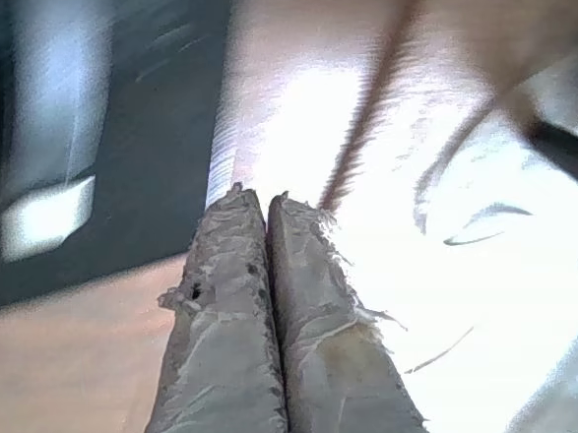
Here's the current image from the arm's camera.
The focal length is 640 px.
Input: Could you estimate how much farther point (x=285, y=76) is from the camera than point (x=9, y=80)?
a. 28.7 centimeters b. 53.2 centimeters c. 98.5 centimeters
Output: a
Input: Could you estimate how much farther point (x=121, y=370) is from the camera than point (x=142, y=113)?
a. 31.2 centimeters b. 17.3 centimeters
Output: a
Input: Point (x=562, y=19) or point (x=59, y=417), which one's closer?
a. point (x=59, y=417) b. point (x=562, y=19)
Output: a
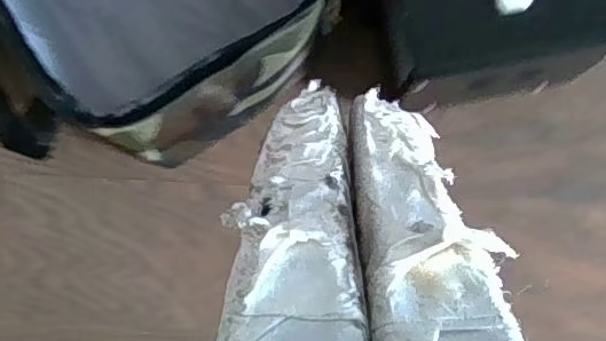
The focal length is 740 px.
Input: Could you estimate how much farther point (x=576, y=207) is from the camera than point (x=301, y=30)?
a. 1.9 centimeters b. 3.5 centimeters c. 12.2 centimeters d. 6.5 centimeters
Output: c
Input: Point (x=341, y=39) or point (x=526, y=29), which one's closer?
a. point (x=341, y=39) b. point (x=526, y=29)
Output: b
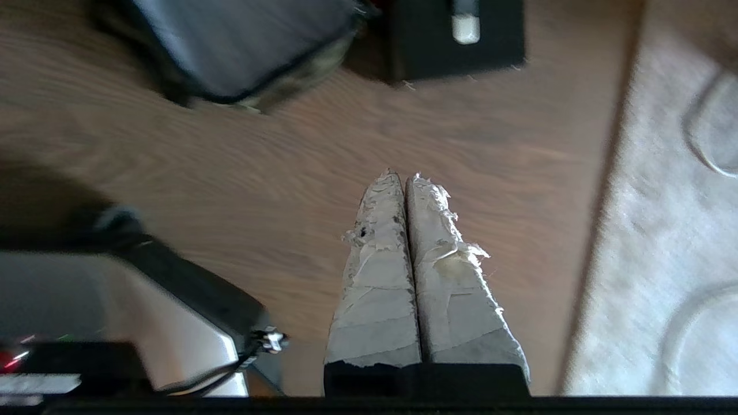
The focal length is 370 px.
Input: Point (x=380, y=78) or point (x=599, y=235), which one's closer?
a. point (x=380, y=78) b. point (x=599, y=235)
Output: a
